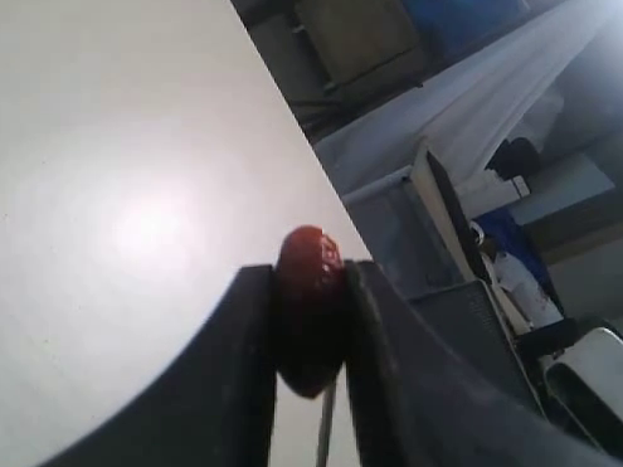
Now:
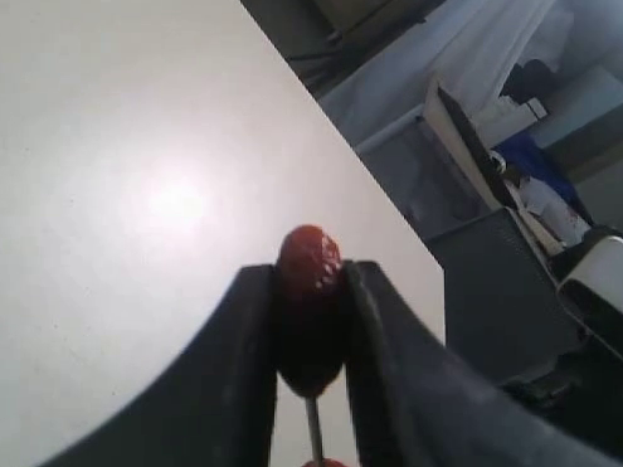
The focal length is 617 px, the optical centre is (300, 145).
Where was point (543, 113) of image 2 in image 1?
[525, 192]
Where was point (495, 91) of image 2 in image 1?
[482, 163]
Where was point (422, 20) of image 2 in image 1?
[419, 85]
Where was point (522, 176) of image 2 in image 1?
[499, 251]
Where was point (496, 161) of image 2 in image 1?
[475, 232]
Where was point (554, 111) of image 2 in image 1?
[536, 191]
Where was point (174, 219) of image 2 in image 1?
[168, 250]
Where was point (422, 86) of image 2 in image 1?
[411, 148]
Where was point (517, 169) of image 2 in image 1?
[495, 243]
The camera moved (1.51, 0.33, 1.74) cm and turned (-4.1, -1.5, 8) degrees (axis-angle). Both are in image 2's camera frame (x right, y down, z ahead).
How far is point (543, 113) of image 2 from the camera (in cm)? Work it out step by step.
Same point in image 1: (525, 192)
Lens distortion: small
Without the rotation = (525, 192) rotated by (4.1, 1.5, -8) degrees = (545, 115)
Parallax in x = 545 - 543 = 2 px, too small to triangulate
Depth by eye ≈ 196.1 cm
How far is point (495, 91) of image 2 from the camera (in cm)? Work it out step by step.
Same point in image 1: (482, 163)
Lens distortion: small
Without the rotation = (482, 163) rotated by (4.1, 1.5, -8) degrees = (498, 92)
Parallax in x = 498 - 495 = 3 px, too small to triangulate
Depth by eye ≈ 221.8 cm
